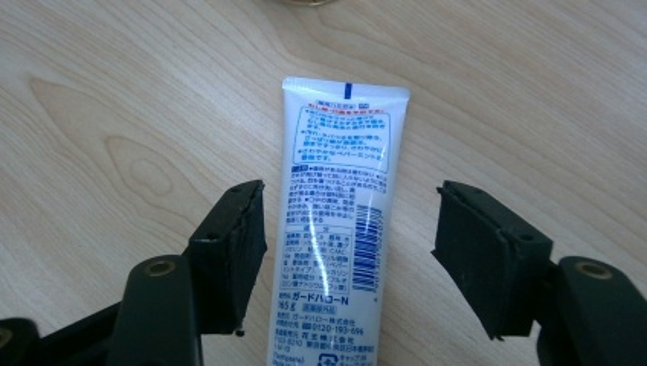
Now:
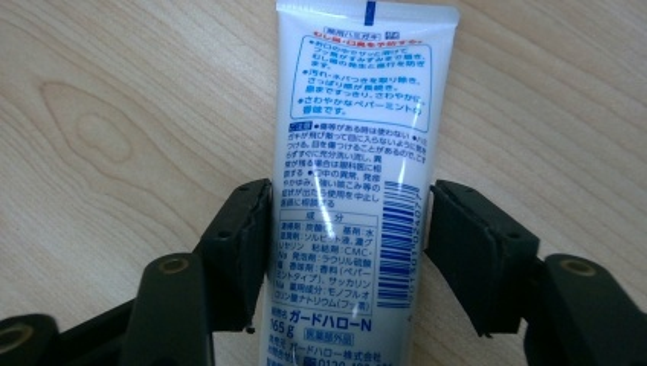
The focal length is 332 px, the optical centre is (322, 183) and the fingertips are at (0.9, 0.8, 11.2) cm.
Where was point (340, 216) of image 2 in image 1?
[326, 228]
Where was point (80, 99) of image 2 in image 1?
[134, 149]
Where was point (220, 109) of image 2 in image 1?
[239, 156]
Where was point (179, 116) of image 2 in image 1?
[208, 161]
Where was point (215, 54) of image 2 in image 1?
[237, 117]
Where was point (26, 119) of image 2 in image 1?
[93, 163]
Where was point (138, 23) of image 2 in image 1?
[180, 95]
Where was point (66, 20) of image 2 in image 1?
[128, 92]
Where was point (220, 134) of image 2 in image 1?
[239, 175]
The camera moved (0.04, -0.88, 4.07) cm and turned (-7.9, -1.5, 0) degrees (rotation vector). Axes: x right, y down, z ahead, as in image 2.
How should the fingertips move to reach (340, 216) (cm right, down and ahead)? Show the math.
Same point in image 1: (326, 228)
Lens distortion: small
Corrected for the turn = (326, 228) rotated by (7.9, 1.5, 0) degrees = (335, 182)
Disparity in y = 182 - 216 = -34 px
Pixels from centre = 182 - 183 = -1 px
Depth = (focal length · move down - pixels from centre · move ahead) / disparity = (332 · (-0.88) - (-1) · 4.07) / (-34) = (-292.16 - (-4.07)) / (-34) = -288.09 / (-34) = 8.5 cm
Right of the camera = (x - centre x) · depth / focal length = (340 - 322) · 8.5 / 332 = 0.5 cm
Down from the camera = (y - centre y) · depth / focal length = (216 - 183) · 8.5 / 332 = 0.8 cm
Offset = (right, down, depth) - fingertips = (0.5, 0.8, 8.5) - (0.9, 0.8, 11.2) = (-0.4, 0.0, -2.7) cm
Between the fingers? maybe
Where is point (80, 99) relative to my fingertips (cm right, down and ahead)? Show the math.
Same point in image 1: (134, 149)
Lens distortion: small
Corrected for the turn = (134, 149) rotated by (7.9, 1.5, 0) degrees = (141, 103)
Disparity in x = 141 - 80 = 61 px
Pixels from centre = 141 - 322 = -181 px
Depth = (focal length · move right - pixels from centre · move ahead) / disparity = (332 · 0.04 - (-181) · 4.07) / 61 = (13.28 - (-736.67)) / 61 = 749.95 / 61 = 12.3 cm
Right of the camera ≈ -9.1 cm
Down from the camera ≈ -3.2 cm
Offset = (right, down, depth) - fingertips = (-9.1, -3.2, 12.3) - (0.9, 0.8, 11.2) = (-10.0, -4.0, 1.1) cm
Between the fingers? no
